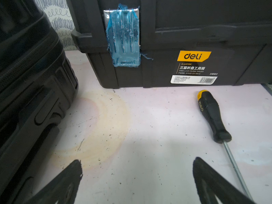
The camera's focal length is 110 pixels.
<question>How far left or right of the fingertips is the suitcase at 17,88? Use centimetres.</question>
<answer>11.9 centimetres left or so.</answer>
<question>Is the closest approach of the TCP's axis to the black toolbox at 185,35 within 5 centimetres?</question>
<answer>No.</answer>
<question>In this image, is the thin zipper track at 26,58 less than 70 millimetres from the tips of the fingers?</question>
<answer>No.</answer>
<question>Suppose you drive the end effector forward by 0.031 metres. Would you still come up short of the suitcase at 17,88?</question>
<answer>Yes.</answer>
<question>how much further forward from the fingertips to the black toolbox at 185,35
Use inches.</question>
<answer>The black toolbox at 185,35 is 4.6 inches ahead.</answer>
